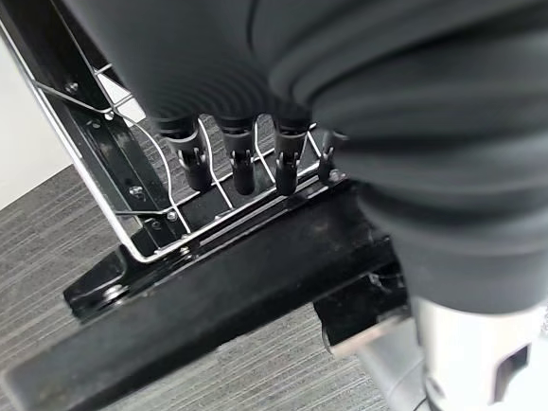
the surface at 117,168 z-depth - 18.7 cm
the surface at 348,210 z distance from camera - 12.7 cm
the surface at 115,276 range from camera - 16.1 cm
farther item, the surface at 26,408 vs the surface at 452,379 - the surface at 26,408
